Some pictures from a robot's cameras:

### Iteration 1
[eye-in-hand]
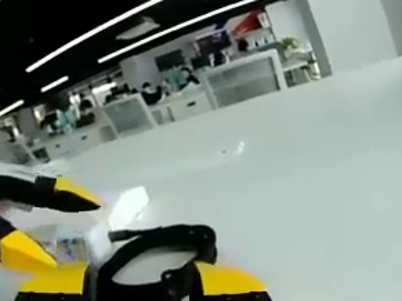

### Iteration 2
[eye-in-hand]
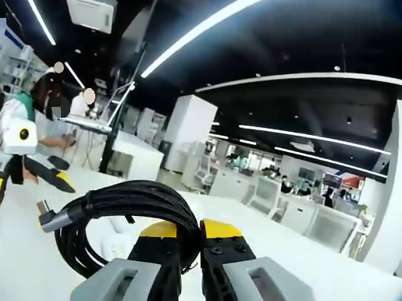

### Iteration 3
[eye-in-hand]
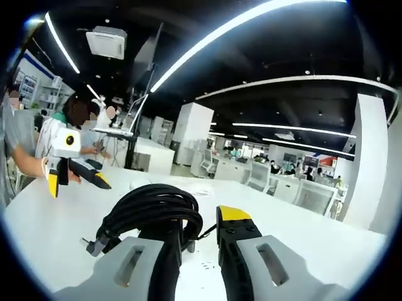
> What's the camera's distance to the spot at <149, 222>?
In camera coordinates, the spot at <149, 222> has a depth of 7.3 cm.
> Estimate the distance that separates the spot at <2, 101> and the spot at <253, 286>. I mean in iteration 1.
A string stretched from the spot at <2, 101> to the spot at <253, 286> would measure 592.9 cm.
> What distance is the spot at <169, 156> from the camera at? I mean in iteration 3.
The z-distance from the camera to the spot at <169, 156> is 222.8 cm.
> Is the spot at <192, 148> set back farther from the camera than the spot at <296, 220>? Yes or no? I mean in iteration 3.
yes
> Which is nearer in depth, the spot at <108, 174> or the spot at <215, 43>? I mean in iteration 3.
From the camera's viewpoint, the closer of the spot at <108, 174> and the spot at <215, 43> is the spot at <108, 174>.
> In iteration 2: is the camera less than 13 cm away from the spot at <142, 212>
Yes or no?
yes
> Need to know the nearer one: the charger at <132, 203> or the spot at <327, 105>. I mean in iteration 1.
Between the charger at <132, 203> and the spot at <327, 105>, the one closer to the camera is the charger at <132, 203>.
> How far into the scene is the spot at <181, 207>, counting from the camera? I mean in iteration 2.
The spot at <181, 207> lies at roughly 9.2 cm from the camera.
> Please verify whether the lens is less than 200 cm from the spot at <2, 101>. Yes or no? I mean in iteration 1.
no
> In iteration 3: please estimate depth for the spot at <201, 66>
Seen from the camera, the spot at <201, 66> lies at a depth of 273.9 cm.
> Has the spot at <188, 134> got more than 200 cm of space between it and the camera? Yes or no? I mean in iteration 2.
yes
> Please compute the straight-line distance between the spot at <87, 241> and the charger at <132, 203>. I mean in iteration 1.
In the real scene, the spot at <87, 241> and the charger at <132, 203> are separated by 10.2 cm, point to point.
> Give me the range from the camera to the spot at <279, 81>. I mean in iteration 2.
Relative to the camera, the spot at <279, 81> sits at a depth of 269.7 cm.
